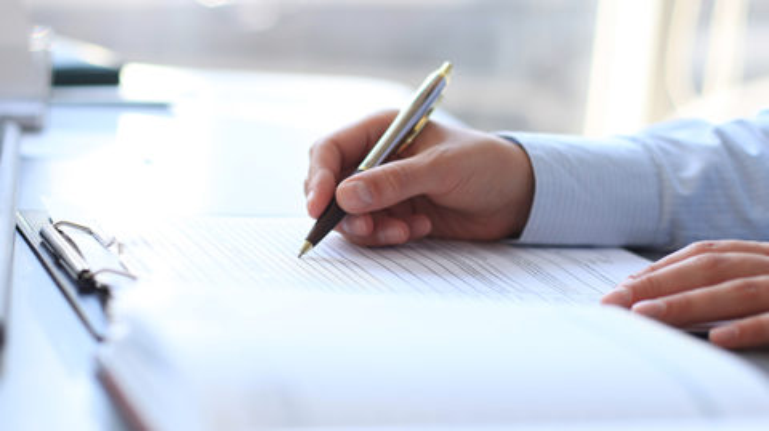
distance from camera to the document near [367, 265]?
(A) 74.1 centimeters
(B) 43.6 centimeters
(A) 74.1 centimeters
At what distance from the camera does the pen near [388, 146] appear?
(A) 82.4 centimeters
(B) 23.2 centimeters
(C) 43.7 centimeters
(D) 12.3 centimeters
(A) 82.4 centimeters
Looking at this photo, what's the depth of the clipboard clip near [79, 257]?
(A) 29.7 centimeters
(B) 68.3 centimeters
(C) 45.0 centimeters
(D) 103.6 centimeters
(B) 68.3 centimeters
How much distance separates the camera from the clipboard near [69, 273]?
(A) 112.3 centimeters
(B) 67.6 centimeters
(B) 67.6 centimeters
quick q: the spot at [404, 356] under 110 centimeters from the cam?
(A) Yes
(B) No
(A) Yes
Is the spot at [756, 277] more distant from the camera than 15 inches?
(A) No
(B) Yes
(B) Yes
